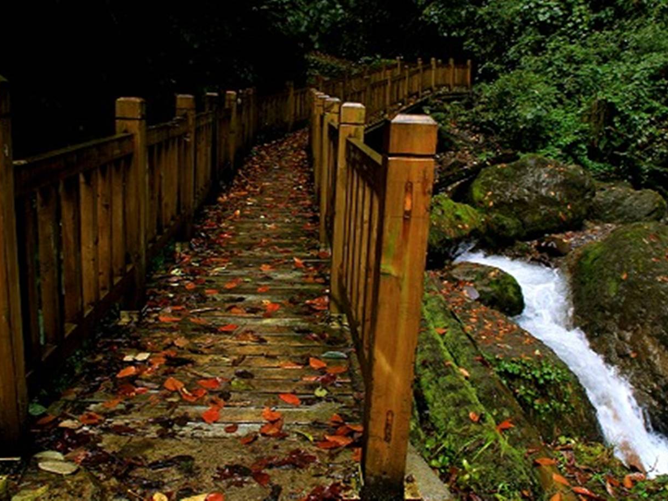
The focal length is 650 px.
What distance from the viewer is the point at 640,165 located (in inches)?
543

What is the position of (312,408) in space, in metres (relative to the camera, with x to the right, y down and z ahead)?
(-0.11, 0.84, 3.46)

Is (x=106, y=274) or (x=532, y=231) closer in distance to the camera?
(x=106, y=274)

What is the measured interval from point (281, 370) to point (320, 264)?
2.56 m

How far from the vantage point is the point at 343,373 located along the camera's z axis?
3900 millimetres

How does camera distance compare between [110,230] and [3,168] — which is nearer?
[3,168]

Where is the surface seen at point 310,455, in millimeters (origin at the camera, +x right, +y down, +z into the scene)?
(-107, 938, 2997)

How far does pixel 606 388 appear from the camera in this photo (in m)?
7.56

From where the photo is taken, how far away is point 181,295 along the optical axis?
5.30m

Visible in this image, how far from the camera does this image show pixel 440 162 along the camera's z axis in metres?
14.9

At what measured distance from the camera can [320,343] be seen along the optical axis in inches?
173

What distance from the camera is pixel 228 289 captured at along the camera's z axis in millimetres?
5489

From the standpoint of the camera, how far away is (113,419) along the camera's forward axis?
129 inches

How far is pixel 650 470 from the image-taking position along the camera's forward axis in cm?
658

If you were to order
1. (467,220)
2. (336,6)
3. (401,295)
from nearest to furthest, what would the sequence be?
(401,295), (467,220), (336,6)

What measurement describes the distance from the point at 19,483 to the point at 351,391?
1684mm

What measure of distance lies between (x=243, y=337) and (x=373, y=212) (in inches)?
71.4

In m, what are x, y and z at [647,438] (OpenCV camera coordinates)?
(3.48, 2.09, 7.17)

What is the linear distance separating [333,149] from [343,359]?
7.64 ft

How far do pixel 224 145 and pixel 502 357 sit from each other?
5700 millimetres

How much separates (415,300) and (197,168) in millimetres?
5564

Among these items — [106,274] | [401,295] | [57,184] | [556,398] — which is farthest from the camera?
[556,398]

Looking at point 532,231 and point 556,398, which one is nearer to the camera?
point 556,398
